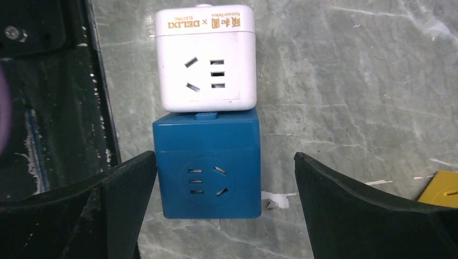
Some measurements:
Which direction, right or left, would the yellow plug travel in this view if relocated farther from the gripper on the same side? Answer: right
If this photo were flipped left-to-right, on which side would the yellow plug appear, right or left? Answer: left
